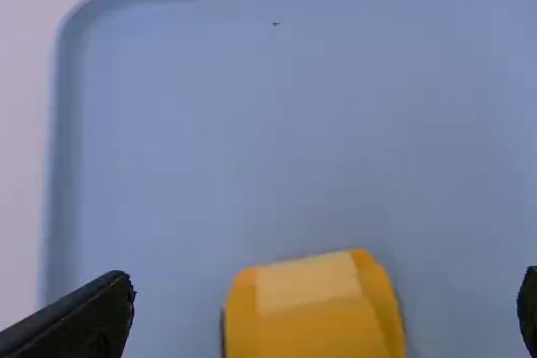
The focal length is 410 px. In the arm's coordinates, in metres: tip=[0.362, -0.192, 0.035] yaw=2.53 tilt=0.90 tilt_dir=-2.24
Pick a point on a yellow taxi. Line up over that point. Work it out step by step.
Yellow taxi: at (316, 335)
Going straight down, the gripper lands at: (321, 304)
Gap right in the image ≈ -0.001 m
Gap up in the image ≈ -0.009 m
Image right, in the arm's axes = (cos(yaw), sin(yaw)) = (cos(2.53), sin(2.53)) = (-0.819, 0.574)
Image up, in the arm's axes = (-sin(yaw), cos(yaw)) = (-0.574, -0.819)
Move = gap right × image right + gap up × image up = -0.001 × (-0.819, 0.574) + (-0.009) × (-0.574, -0.819) = (0.006, 0.007) m
New position = tip + move = (0.362, -0.192) + (0.006, 0.007) = (0.368, -0.185) m
Distance to move = √(0.006² + 0.007²) = 0.009 m
Lined up before the move (within 0.02 m)? 0.009 < 0.02, so yes
